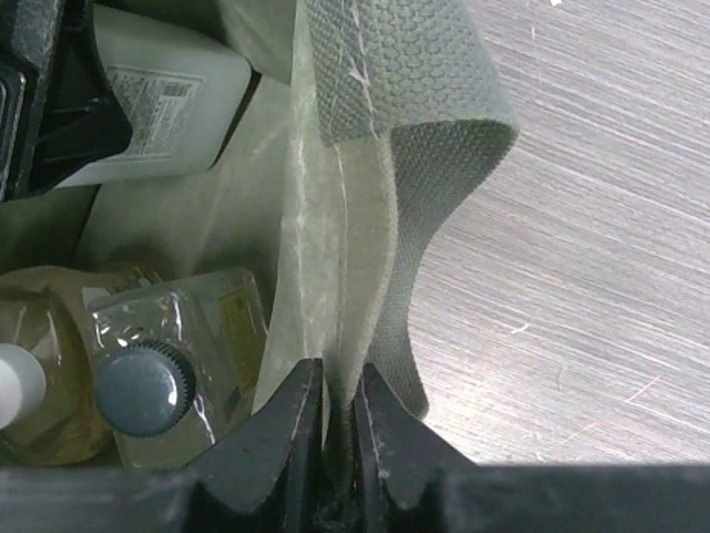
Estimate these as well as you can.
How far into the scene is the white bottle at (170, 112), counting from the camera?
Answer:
About 30.0 centimeters.
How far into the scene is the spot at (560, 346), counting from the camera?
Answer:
About 39.5 centimeters.
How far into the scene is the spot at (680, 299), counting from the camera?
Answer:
About 39.4 centimeters.
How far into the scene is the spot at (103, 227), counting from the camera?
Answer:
About 39.4 centimeters.
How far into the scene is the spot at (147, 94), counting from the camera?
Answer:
About 27.8 centimeters.
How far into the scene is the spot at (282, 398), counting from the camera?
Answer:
About 11.2 centimeters.
